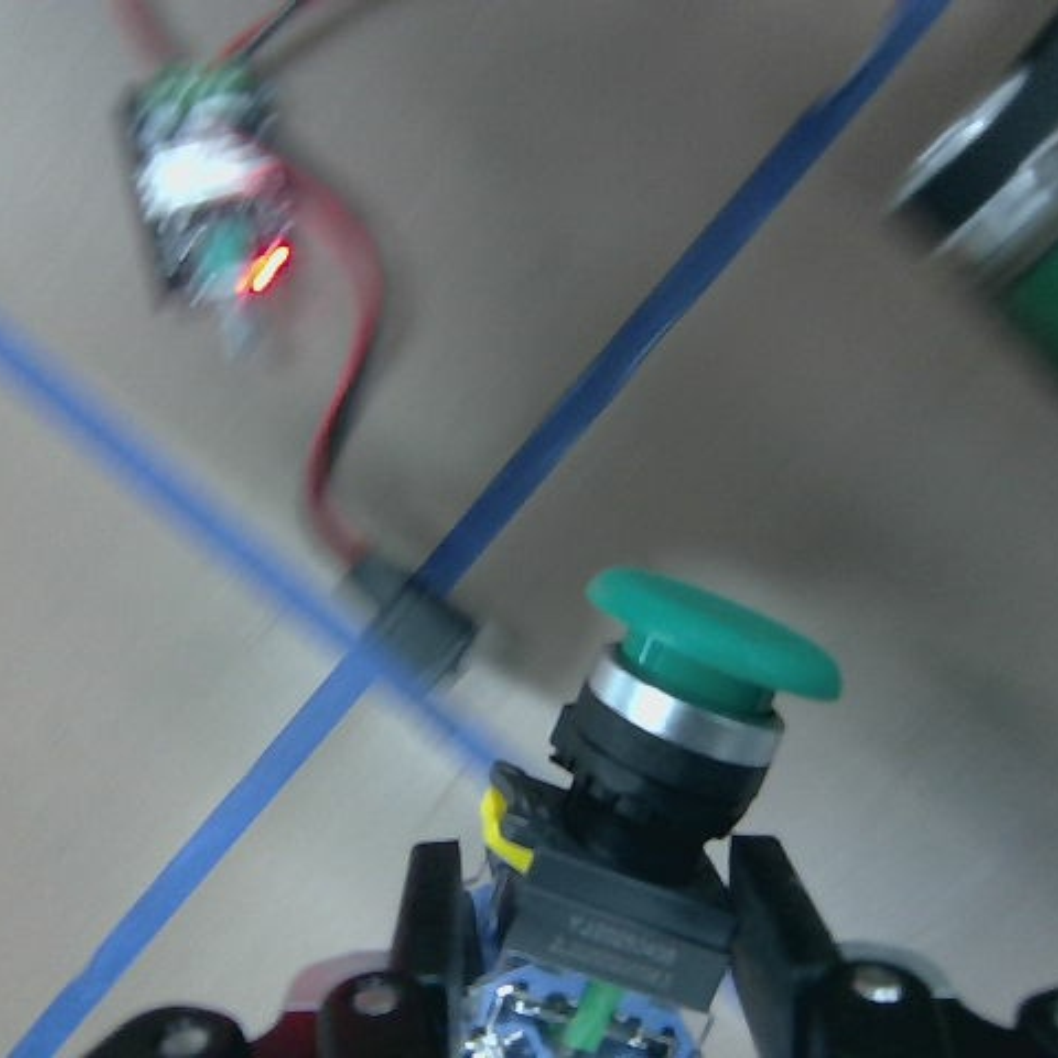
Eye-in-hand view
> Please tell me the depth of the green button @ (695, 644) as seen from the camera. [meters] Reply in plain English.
The green button @ (695, 644) lies at roughly 0.151 m from the camera.
